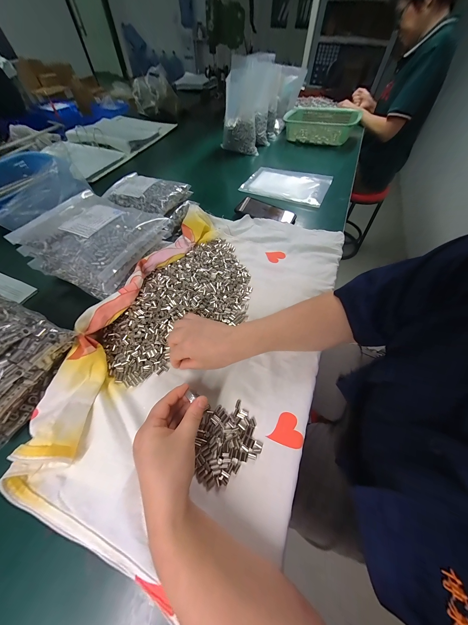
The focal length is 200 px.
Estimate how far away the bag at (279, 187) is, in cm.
66.6
